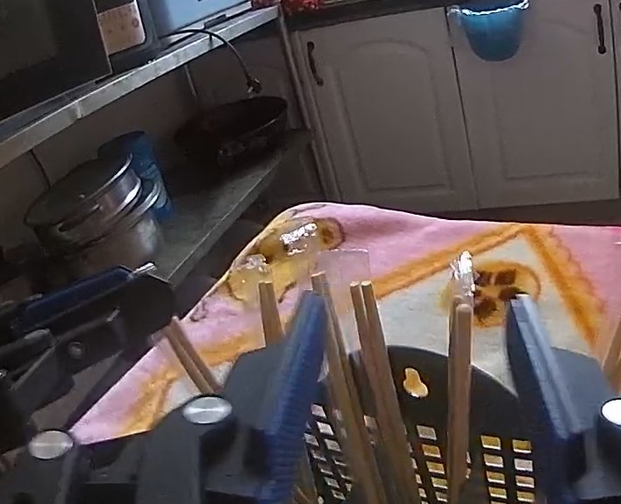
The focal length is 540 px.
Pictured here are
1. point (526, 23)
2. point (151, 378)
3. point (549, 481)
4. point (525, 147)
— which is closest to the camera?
point (549, 481)

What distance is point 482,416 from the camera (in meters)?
0.213

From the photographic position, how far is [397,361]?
0.219 metres

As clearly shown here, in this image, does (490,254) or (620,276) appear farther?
(490,254)

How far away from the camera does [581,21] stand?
108.3cm

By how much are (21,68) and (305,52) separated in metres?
0.939

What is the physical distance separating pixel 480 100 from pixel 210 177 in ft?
2.351

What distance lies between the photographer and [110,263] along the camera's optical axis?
0.884m

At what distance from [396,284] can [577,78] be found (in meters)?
0.975

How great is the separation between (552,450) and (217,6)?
4.270ft

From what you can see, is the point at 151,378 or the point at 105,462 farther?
the point at 151,378

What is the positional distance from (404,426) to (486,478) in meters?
0.049

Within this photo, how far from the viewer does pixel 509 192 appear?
4.696 feet

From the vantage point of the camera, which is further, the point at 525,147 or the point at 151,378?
the point at 525,147

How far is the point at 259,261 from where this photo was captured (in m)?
0.635

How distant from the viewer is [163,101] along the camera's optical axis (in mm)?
1504

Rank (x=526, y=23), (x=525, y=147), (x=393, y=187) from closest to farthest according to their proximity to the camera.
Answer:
(x=526, y=23) → (x=525, y=147) → (x=393, y=187)

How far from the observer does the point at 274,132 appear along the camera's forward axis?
4.429 ft

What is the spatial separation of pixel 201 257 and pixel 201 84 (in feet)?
2.518

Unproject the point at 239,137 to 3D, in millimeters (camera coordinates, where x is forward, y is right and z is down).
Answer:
(1258, -174, -267)

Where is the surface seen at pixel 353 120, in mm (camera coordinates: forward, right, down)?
(1469, 115, -366)

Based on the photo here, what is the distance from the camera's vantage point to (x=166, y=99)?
1518 millimetres

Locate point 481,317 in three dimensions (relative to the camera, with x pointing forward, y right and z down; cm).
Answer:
(44.8, 14.6, 5.9)
